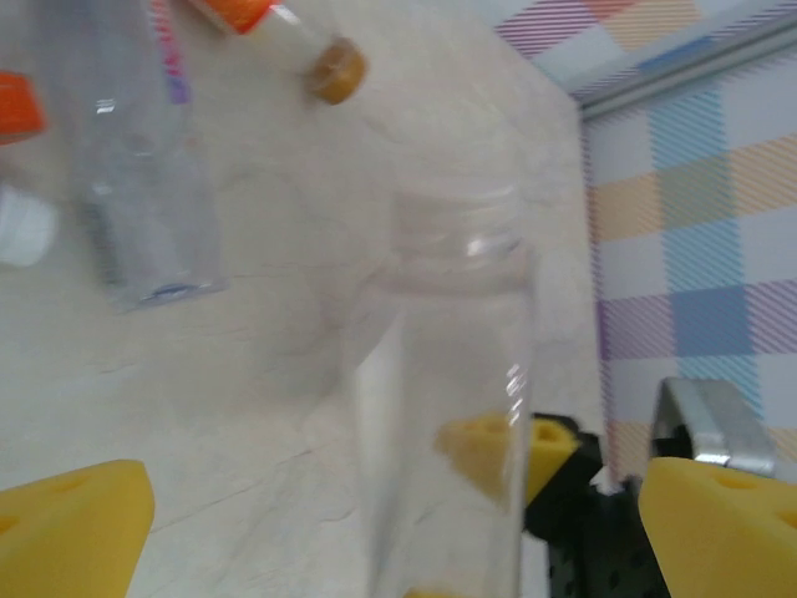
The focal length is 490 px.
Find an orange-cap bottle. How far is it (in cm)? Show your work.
Location: (20, 112)
Edges: (22, 75), (22, 138)
Size in the image = 138 - 75 = 63 px
Real size: about 2.3 cm
Depth = focal length * real size / size in the image = 490 * 2.3 / 63 = 17.9 cm
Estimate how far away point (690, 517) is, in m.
0.079
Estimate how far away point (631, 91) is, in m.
0.686
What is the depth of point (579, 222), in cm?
65.9
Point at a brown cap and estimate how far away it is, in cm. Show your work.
Location: (336, 75)
Edges: (319, 57), (356, 89)
Size in the image = sqrt((356 - 319)^2 + (89 - 57)^2) = 49 px
Real size: about 2.9 cm
Depth = focal length * real size / size in the image = 490 * 2.9 / 49 = 29.0 cm
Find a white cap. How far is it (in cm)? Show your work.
Location: (29, 218)
Edges: (29, 193), (29, 264)
Size in the image = 264 - 193 = 71 px
Real size: about 2.8 cm
Depth = focal length * real size / size in the image = 490 * 2.8 / 71 = 19.3 cm
